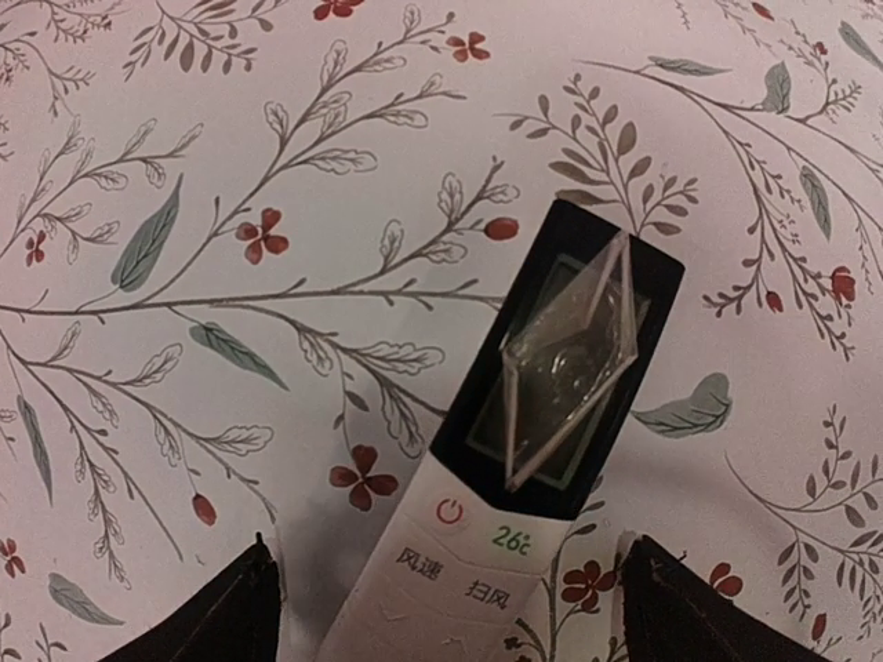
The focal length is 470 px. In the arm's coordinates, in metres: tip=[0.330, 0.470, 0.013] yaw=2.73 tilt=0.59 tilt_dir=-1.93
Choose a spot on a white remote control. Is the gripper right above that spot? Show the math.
White remote control: pixel (467, 545)
Where the gripper would land: (449, 568)
Gap right in the picture ~ 0.004 m
Gap up in the picture ~ 0.009 m
Picture right, in the arm's axes = (cos(yaw), sin(yaw)) = (cos(2.73), sin(2.73)) = (-0.916, 0.400)
Picture up, in the arm's axes = (-sin(yaw), cos(yaw)) = (-0.400, -0.916)
Move = gap right * picture right + gap up * picture up = 0.004 * (-0.916, 0.400) + 0.009 * (-0.400, -0.916) = (-0.007, -0.007) m
Goal = tip + move = (0.330, 0.470) + (-0.007, -0.007) = (0.323, 0.463) m
Distance to move = sqrt((-0.007)**2 + (-0.007)**2) = 0.010 m
Lined up (within 0.02 m)? 0.010 < 0.02, so yes
